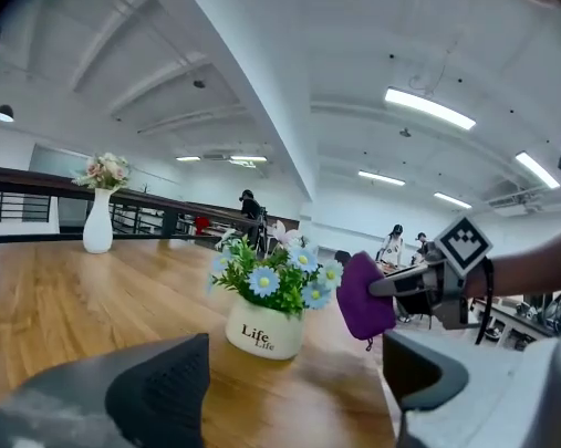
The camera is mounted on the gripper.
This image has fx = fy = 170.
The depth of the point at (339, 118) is 119.1 in.
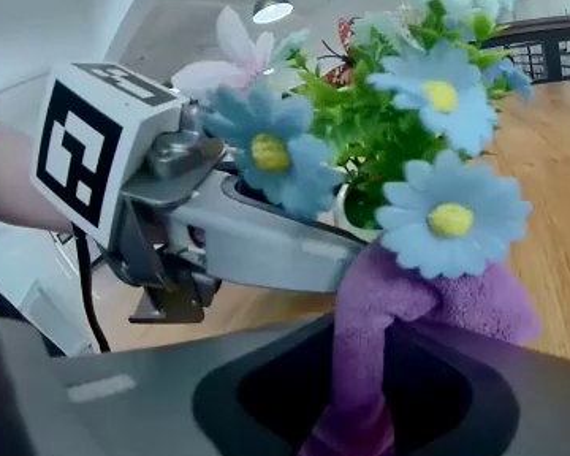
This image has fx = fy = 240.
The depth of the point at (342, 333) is 3.7 in.
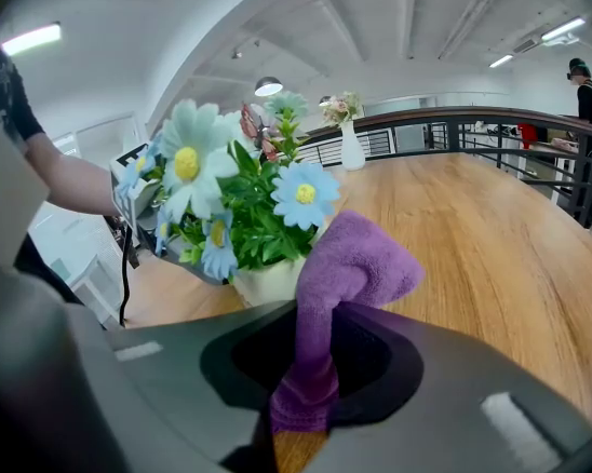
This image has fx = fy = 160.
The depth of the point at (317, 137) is 35.1 in.
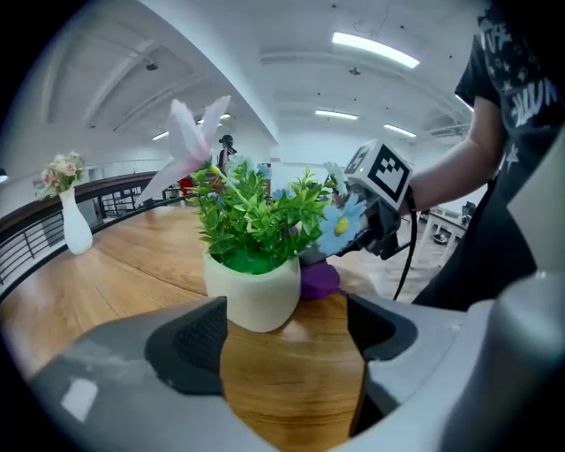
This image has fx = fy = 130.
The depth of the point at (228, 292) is 4.7 in.
